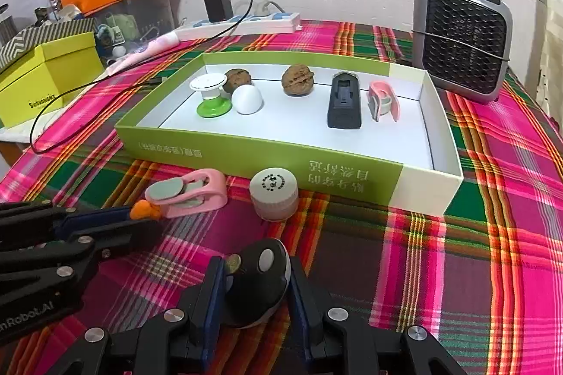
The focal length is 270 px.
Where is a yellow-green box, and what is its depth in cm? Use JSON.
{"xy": [55, 66], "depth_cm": 31.9}
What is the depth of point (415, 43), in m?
0.210
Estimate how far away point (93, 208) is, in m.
0.182
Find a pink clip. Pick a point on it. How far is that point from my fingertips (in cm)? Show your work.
Where the fingertips would meet: pixel (254, 270), depth ~ 12.9 cm
Pink clip: pixel (214, 191), depth ~ 14.8 cm
Ahead = object depth - fingertip depth = 14.8 - 12.9 = 1.9 cm
Right of the fingertips ~ -2.2 cm
Down from the fingertips ~ -4.0 cm
Total distance = sqrt(ahead**2 + right**2 + down**2) = sqrt(1.9**2 + (-2.2)**2 + (-4.0)**2) = 4.9 cm
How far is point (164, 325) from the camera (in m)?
0.071
